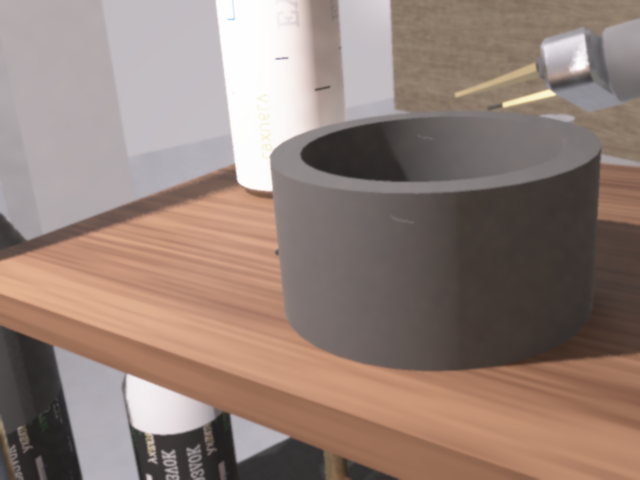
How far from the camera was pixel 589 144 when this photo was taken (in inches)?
8.31

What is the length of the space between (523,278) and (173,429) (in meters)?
0.29

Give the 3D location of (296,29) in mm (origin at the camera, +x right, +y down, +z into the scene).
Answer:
(-10, -87, 319)

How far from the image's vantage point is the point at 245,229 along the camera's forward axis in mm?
312

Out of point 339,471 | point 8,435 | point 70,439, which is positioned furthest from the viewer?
point 339,471

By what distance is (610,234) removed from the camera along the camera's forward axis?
0.28 meters

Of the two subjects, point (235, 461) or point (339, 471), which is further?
point (339, 471)

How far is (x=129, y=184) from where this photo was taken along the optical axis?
262.9 cm

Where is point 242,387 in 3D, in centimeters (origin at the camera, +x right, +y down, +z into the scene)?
(-2.1, 3.9, 20.4)

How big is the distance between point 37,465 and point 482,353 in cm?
27.9

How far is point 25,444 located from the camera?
1.249 ft

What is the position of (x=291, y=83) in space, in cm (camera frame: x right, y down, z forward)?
(-1.2, -6.6, 32.6)

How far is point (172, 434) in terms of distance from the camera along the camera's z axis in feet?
1.43

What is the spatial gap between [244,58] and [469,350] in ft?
0.60

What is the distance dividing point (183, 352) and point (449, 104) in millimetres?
5252

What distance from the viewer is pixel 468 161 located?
0.857 feet

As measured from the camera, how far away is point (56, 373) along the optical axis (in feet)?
1.33

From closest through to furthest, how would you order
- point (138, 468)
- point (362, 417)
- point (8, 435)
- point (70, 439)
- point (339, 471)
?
1. point (362, 417)
2. point (8, 435)
3. point (70, 439)
4. point (138, 468)
5. point (339, 471)

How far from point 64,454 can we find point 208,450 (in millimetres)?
81

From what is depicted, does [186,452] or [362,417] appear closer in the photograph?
[362,417]

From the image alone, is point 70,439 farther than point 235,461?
No

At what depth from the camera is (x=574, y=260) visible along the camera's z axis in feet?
0.66

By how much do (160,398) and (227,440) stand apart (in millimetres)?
56
